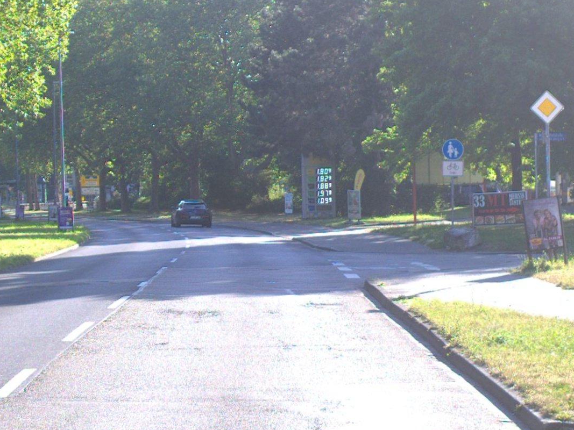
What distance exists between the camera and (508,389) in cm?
1420

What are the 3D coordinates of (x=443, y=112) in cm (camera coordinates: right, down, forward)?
(493, -321, 5830)

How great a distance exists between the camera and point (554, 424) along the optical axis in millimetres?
11910

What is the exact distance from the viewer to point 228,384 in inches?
592

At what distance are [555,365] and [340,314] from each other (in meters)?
9.65

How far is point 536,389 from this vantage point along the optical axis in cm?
1355

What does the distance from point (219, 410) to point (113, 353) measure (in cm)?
465

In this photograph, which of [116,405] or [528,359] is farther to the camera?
[528,359]

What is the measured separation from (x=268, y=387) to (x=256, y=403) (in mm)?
1222

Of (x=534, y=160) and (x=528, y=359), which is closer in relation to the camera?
(x=528, y=359)

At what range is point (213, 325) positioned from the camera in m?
22.1

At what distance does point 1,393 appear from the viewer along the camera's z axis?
1444 cm

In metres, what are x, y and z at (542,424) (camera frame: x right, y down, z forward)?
(1.68, 1.37, 12.16)

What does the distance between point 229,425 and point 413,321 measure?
10730 mm

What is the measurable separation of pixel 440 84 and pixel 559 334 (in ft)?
139

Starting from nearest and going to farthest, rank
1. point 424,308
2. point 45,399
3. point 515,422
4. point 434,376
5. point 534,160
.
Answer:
point 515,422, point 45,399, point 434,376, point 424,308, point 534,160

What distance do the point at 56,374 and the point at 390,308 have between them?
35.4 ft

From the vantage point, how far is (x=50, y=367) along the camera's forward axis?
1644cm

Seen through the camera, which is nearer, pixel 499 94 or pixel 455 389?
pixel 455 389

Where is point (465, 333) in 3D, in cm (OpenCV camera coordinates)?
(178, 118, 1842)

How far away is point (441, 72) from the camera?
196 ft

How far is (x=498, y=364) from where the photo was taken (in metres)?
15.6

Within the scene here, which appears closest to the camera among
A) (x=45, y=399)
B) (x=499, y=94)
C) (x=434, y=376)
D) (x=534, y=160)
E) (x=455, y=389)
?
(x=45, y=399)
